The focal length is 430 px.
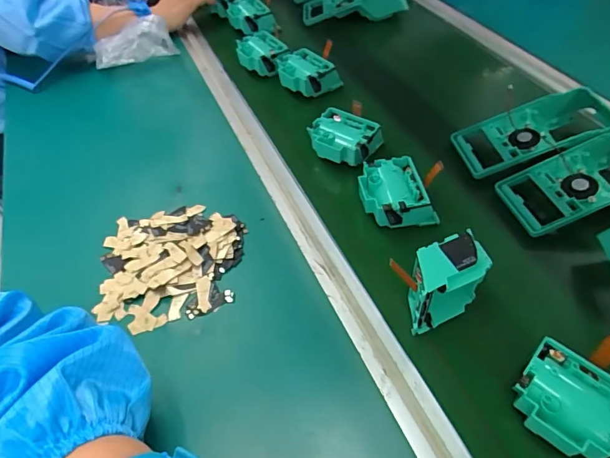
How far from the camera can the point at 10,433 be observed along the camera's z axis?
0.24m

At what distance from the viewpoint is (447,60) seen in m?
0.67

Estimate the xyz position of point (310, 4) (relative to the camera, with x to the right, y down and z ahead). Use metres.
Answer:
(0.012, -0.442, 0.847)

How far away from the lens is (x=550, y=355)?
0.34m

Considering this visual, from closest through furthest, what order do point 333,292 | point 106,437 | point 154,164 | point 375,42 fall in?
point 106,437
point 333,292
point 154,164
point 375,42

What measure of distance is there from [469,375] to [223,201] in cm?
32.0

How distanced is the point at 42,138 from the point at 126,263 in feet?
1.13

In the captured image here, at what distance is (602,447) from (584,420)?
0.02 meters

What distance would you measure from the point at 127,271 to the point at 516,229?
0.42 meters

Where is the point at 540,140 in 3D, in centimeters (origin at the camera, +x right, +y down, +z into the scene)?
(28.0, -10.5, 51.2)

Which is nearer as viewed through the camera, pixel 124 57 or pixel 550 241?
pixel 550 241

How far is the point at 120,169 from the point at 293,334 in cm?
39.3

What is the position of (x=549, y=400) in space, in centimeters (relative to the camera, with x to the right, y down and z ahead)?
(17.8, 12.5, 31.4)

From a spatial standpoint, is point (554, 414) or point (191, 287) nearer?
point (554, 414)

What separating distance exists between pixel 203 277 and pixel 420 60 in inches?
19.69

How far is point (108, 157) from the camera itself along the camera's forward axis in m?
0.64

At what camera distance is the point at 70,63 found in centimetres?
74.3

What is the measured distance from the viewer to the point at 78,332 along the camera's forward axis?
0.29 metres

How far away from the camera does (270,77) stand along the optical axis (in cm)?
68.4

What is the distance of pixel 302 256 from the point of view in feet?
1.48

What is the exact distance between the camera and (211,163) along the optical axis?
0.58 metres

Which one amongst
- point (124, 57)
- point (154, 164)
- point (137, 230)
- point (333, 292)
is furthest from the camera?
point (124, 57)

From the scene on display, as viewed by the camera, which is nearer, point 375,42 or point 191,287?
point 191,287
